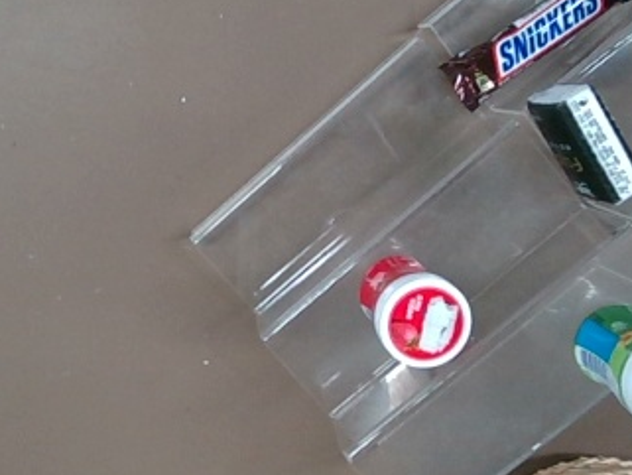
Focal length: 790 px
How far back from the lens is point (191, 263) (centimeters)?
60.8 centimeters
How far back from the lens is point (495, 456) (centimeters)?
55.4 centimeters
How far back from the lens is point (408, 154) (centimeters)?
60.4 centimeters
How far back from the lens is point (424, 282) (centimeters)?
41.7 centimeters
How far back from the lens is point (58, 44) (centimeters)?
57.5 centimeters
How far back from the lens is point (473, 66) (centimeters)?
53.6 centimeters
